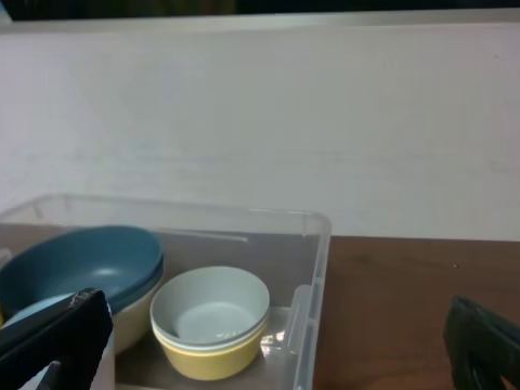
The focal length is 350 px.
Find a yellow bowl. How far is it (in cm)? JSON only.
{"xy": [204, 366], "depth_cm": 32.0}
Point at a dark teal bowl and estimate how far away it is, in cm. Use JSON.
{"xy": [105, 258], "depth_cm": 42.6}
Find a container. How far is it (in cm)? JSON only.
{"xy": [269, 243], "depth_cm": 41.1}
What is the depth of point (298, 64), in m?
0.53
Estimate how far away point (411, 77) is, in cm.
51.2
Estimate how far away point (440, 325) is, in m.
0.41
